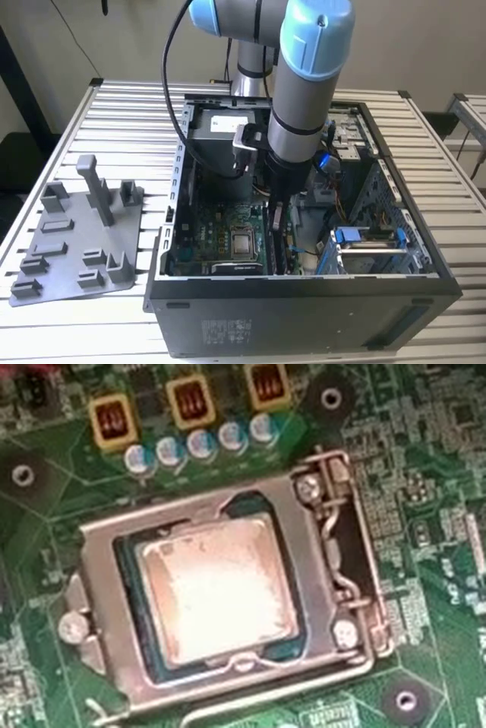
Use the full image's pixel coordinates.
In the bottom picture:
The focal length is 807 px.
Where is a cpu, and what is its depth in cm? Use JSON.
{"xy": [218, 594], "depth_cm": 18.7}
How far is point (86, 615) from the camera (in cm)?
18.8
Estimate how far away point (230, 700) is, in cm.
19.0
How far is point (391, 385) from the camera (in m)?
0.192
